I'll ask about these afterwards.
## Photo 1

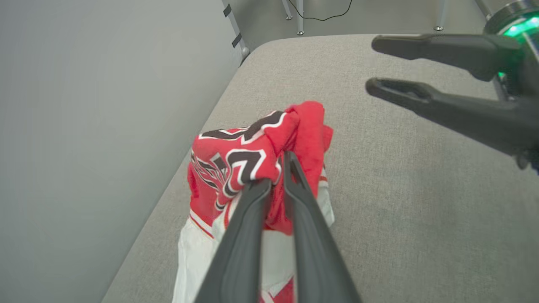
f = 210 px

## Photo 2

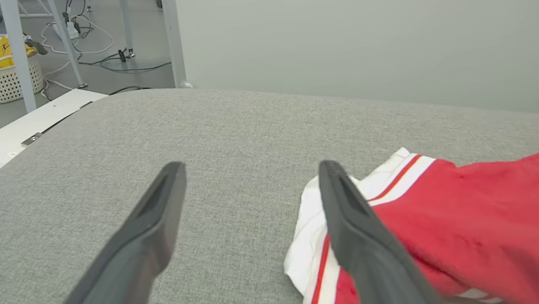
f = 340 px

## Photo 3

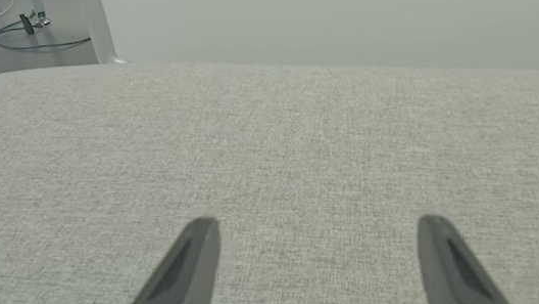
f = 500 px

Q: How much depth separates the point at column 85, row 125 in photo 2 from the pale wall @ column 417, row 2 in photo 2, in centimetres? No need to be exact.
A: 17 centimeters.
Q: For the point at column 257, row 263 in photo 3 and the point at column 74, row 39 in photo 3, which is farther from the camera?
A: The point at column 74, row 39 in photo 3.
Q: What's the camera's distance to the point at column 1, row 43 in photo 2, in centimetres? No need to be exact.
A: 122 centimeters.
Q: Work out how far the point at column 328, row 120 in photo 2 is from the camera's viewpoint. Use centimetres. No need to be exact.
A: 36 centimeters.
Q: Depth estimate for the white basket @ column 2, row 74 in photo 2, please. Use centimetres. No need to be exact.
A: 113 centimeters.
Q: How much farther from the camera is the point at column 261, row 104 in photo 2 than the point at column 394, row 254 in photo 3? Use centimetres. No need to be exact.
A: 21 centimeters.
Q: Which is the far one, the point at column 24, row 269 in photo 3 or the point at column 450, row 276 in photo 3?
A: The point at column 24, row 269 in photo 3.
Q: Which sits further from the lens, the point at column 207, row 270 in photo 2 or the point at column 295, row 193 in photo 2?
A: The point at column 295, row 193 in photo 2.
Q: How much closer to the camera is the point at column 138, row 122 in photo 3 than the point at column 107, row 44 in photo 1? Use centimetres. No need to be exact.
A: 8 centimeters.
